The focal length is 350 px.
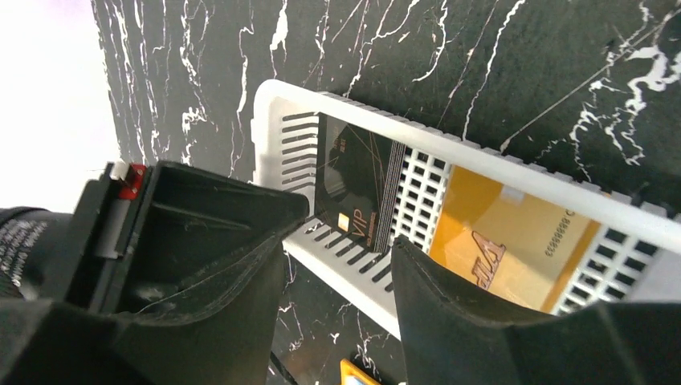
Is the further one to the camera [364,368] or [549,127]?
[364,368]

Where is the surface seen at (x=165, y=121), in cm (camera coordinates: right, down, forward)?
(-20.7, -8.8, 40.9)

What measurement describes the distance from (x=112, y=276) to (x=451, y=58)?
0.581 feet

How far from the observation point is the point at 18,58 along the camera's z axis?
442mm

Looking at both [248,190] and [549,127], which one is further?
[248,190]

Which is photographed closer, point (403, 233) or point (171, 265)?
point (171, 265)

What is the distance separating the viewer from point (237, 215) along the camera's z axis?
18.6 centimetres

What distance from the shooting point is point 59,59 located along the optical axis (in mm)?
472

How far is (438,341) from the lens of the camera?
8.0 cm

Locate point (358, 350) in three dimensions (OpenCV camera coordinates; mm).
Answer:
(14, 126, 285)

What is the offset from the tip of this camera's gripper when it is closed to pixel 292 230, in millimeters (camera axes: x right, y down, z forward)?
(-26, 1, 53)

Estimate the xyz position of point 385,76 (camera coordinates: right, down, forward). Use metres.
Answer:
(0.023, -0.063, 0.183)

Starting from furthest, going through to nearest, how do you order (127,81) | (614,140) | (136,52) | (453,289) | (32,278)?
1. (127,81)
2. (136,52)
3. (32,278)
4. (614,140)
5. (453,289)

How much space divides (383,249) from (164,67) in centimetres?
31.1

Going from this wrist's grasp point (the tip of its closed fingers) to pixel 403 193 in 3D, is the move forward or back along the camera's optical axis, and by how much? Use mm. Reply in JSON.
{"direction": "forward", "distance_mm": 44}

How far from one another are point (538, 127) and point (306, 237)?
145 millimetres

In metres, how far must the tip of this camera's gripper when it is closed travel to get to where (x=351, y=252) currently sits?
0.073

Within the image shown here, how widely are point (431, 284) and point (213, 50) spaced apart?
0.910ft

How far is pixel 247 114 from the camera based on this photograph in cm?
28.5

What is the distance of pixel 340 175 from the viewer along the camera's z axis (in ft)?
0.718

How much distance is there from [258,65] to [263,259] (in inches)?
7.34

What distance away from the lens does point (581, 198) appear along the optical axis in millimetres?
102

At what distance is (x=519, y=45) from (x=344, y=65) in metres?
0.095

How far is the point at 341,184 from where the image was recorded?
0.220 metres

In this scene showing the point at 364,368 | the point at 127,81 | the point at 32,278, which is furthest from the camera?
the point at 127,81

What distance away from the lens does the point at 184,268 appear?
0.167m

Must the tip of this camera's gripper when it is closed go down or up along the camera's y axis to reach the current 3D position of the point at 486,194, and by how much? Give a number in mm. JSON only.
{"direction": "up", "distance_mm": 20}
